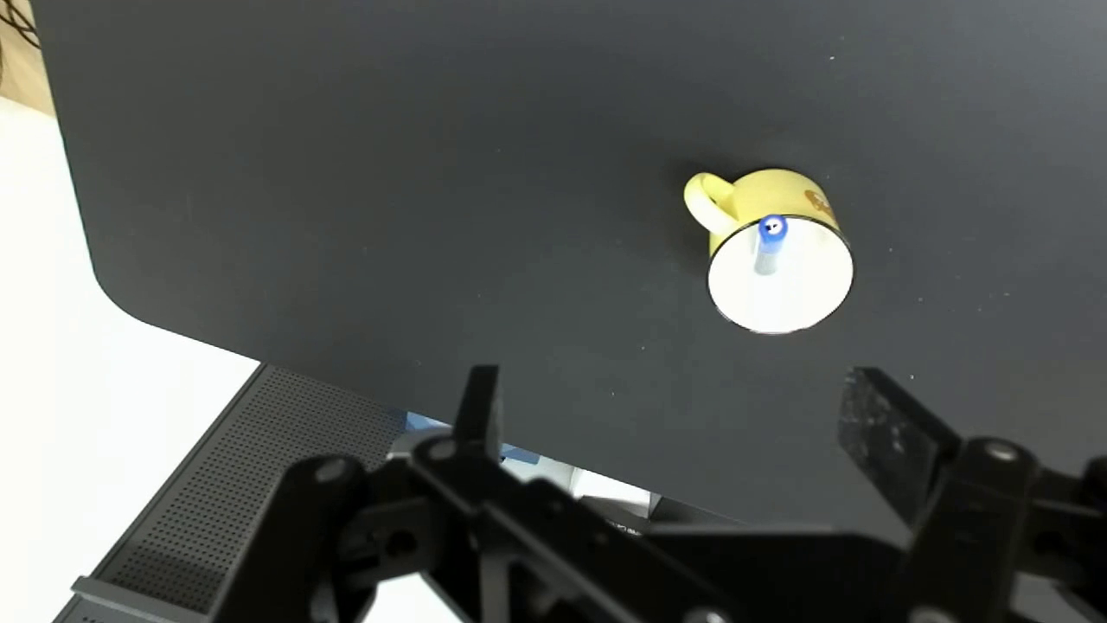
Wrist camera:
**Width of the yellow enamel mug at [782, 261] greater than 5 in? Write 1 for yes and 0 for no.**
0

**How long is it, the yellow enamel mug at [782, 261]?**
Roughly 4.6 in at its longest.

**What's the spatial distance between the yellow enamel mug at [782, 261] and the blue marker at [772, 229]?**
Estimated: 1.7 in.

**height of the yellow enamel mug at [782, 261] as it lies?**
It stands 4.2 in high.

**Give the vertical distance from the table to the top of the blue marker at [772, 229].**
It reaches 4.2 in.

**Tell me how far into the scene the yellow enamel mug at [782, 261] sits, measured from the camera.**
16.4 in, roughly.

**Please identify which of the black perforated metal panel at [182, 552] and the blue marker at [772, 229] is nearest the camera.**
The blue marker is closer.

